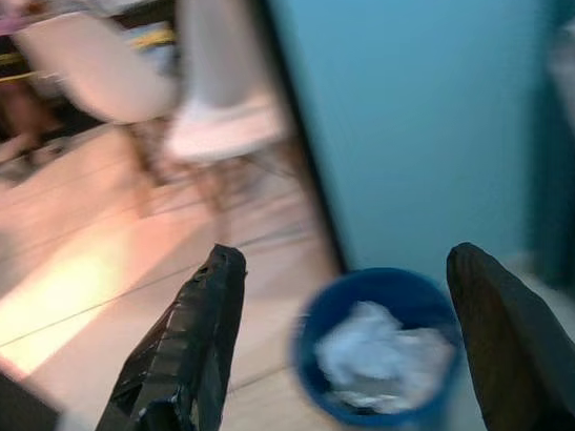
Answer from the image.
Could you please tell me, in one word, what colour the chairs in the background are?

White

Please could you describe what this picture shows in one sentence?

Two dark gripper fingers are held open above a round blue bin with crumpled white material in it, on a pale floor beside a blue panel, with white chairs blurred in the background.

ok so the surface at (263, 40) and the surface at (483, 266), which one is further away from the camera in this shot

surface at (263, 40)

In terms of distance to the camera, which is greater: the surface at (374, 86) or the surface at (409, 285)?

surface at (409, 285)

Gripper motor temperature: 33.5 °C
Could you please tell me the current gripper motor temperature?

The gripper motor temperature is 33.5 °C.

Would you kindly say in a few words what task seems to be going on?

Reaching towards a bin, perhaps for rubbish

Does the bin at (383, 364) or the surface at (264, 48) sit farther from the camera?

bin at (383, 364)

